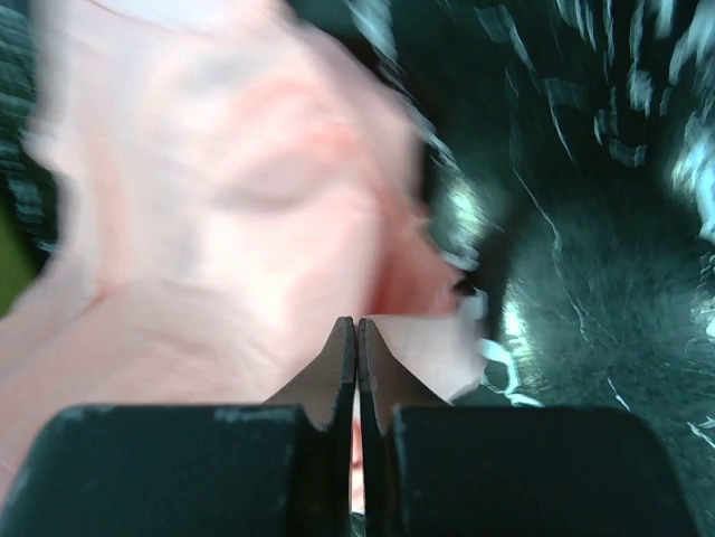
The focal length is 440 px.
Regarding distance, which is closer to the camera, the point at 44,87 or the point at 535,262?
the point at 535,262

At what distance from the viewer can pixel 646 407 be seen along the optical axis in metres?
0.21

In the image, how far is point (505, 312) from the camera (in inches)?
9.18

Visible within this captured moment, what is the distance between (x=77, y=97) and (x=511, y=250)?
0.37m

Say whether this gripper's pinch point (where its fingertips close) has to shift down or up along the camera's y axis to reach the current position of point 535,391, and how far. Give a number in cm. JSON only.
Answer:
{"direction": "down", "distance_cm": 4.5}

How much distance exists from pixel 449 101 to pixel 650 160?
0.295 ft

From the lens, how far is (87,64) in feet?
1.13

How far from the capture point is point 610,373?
21.5cm

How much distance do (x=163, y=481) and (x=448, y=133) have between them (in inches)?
8.26

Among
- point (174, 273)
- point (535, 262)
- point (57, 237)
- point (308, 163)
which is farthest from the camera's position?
point (57, 237)

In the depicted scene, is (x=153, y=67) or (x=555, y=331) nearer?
(x=555, y=331)

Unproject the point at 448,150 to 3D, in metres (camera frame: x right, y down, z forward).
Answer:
(0.043, -0.061, 0.218)

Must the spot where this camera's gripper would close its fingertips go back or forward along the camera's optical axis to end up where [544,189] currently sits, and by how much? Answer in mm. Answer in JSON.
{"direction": "forward", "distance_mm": 51}

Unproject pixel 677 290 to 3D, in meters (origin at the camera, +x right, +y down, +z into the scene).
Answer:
(0.136, 0.007, 0.187)

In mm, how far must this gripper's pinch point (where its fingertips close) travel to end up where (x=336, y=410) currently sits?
73

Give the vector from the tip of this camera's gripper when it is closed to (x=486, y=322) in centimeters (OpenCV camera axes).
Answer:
(7.0, 0.8, 9.2)

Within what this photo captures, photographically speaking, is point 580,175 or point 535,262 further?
point 535,262

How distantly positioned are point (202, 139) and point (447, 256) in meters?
0.19

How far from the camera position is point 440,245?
0.24 m

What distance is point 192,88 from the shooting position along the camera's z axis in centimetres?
28.8

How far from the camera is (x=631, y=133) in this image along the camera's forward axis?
0.18 metres

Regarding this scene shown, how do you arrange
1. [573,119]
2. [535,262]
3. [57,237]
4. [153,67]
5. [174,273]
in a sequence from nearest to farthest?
1. [573,119]
2. [535,262]
3. [153,67]
4. [174,273]
5. [57,237]

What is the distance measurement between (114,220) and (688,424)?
43.7 cm

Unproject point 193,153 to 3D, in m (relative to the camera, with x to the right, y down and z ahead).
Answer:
(-0.120, -0.085, 0.310)

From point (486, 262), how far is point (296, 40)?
0.16 metres

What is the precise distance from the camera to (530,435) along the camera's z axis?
33mm

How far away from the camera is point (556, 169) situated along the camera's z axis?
7.68 inches
